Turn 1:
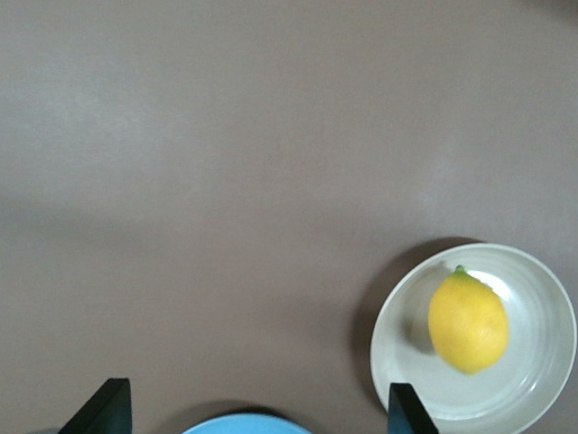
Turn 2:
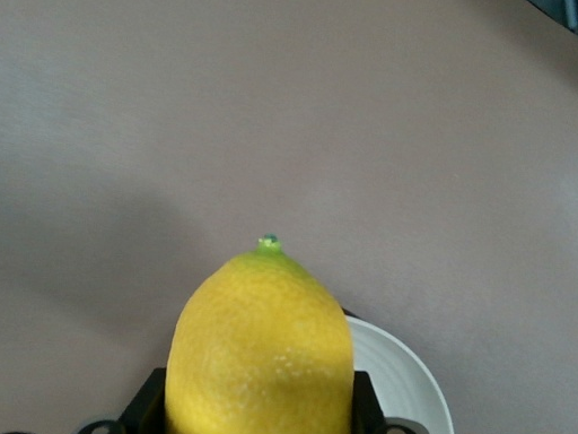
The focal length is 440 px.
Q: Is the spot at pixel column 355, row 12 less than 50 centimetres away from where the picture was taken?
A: Yes
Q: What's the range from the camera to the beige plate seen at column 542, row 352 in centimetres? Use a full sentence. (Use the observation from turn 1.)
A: The camera is separated from the beige plate seen at column 542, row 352 by 41.6 centimetres.
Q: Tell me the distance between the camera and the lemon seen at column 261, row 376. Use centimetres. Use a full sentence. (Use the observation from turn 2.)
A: In camera coordinates, the lemon seen at column 261, row 376 has a depth of 11.6 centimetres.
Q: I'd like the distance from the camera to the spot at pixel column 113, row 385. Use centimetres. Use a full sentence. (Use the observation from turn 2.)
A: From the lens, the spot at pixel column 113, row 385 is about 25.5 centimetres away.
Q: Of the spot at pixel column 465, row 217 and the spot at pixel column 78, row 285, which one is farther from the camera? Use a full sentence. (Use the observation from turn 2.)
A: Out of the spot at pixel column 78, row 285 and the spot at pixel column 465, row 217, the one further from the camera is the spot at pixel column 465, row 217.
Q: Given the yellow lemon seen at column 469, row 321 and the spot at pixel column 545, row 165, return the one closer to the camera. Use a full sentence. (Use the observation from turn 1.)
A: The yellow lemon seen at column 469, row 321 and the spot at pixel column 545, row 165 differ in depth, and the closer of them is the yellow lemon seen at column 469, row 321.
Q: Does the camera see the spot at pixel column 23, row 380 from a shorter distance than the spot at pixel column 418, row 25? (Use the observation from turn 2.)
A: Yes
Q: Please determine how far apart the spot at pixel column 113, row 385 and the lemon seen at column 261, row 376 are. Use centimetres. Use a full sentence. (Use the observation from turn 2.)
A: The real-world distance between the spot at pixel column 113, row 385 and the lemon seen at column 261, row 376 is approximately 18.0 centimetres.
